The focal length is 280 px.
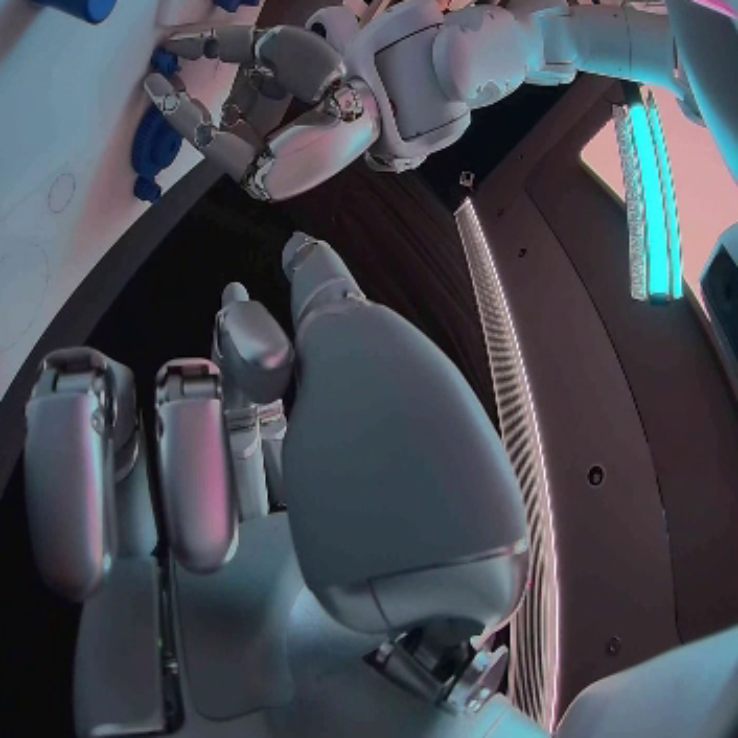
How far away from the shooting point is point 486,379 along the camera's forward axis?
2.07 metres

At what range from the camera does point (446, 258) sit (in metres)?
2.24

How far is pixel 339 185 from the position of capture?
48.93 inches

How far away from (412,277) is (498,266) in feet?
5.41

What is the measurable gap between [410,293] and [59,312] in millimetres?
1421

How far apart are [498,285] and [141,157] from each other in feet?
9.47

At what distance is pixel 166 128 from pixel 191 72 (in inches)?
2.06

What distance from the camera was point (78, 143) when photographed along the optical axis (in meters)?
0.08

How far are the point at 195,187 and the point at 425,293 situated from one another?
1409 millimetres

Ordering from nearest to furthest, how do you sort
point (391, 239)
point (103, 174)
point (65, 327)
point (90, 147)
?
point (90, 147) → point (103, 174) → point (65, 327) → point (391, 239)

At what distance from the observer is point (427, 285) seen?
5.519 ft

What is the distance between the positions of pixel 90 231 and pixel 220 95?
19.8 centimetres

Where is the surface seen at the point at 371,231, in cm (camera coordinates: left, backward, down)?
(-2.2, -133.0, -54.3)

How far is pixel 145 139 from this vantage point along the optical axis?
0.14 meters

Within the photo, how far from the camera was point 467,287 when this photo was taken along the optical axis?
247.2 cm

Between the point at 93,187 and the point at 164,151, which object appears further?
the point at 164,151

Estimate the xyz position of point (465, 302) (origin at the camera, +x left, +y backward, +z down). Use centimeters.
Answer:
(-79.6, -224.4, -42.4)

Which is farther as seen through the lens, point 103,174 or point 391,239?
point 391,239

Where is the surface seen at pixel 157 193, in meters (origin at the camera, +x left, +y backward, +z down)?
(0.185, -0.183, -0.127)

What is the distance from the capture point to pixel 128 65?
0.09 m

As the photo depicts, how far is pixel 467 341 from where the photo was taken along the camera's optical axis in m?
1.95

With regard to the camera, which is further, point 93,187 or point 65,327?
point 65,327

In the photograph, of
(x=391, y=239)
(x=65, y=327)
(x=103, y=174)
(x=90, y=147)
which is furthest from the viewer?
(x=391, y=239)
